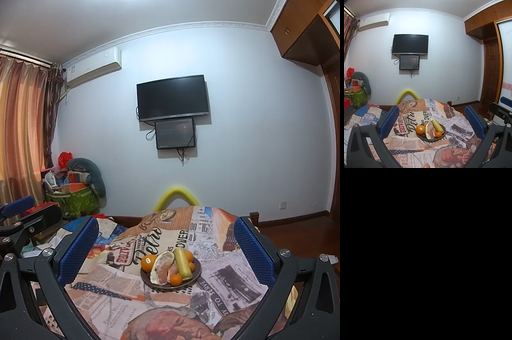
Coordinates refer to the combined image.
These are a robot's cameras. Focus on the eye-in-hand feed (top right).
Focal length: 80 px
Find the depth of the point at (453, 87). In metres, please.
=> 1.90 meters.
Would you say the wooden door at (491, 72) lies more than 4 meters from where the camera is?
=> No.
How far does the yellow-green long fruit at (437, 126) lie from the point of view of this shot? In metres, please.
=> 0.45 meters.
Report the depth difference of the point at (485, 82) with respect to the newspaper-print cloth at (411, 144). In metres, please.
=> 1.57 meters.
